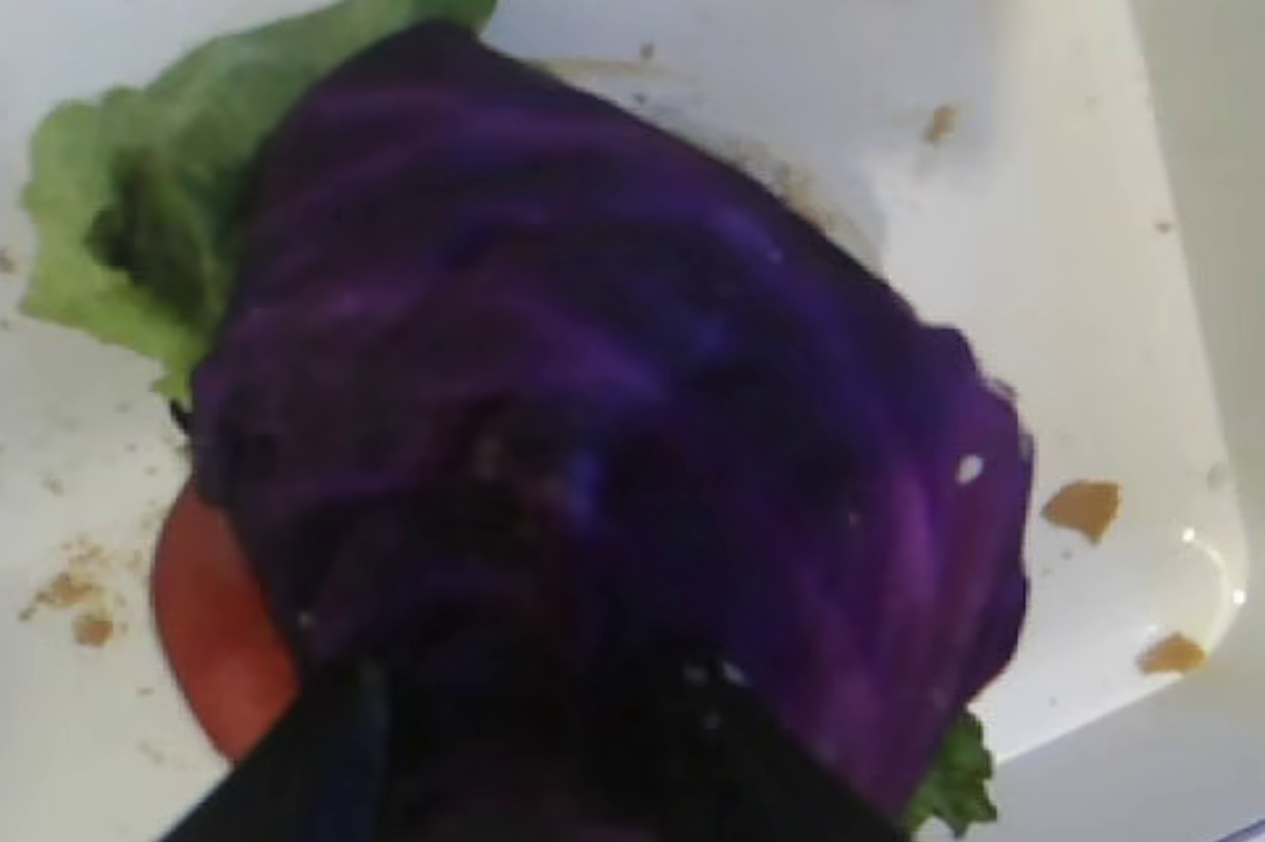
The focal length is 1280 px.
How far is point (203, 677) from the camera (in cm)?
14.0
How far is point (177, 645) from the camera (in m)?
0.139
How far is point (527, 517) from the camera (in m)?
0.108
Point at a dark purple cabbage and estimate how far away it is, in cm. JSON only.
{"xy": [556, 419], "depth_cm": 10.9}
